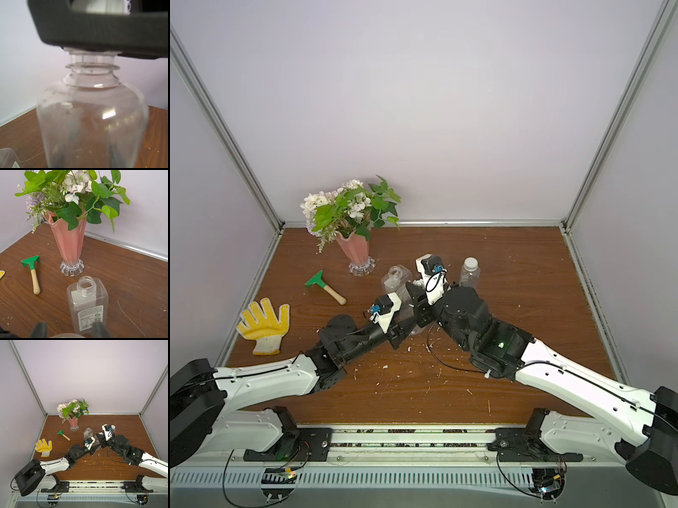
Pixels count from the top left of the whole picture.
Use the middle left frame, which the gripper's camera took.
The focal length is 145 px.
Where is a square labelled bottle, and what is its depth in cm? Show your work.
Location: (87, 303)
Edge pixels: (69, 308), (107, 300)
Span in the image = sqrt((107 - 69)^2 + (308 - 300)^2) = 39 px
Actual span: about 9.0 cm
Depth = focal length * actual span / span in the image = 145 * 9.0 / 39 = 33.5 cm
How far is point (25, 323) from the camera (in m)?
0.420
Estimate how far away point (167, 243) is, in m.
0.528
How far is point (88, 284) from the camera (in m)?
0.326
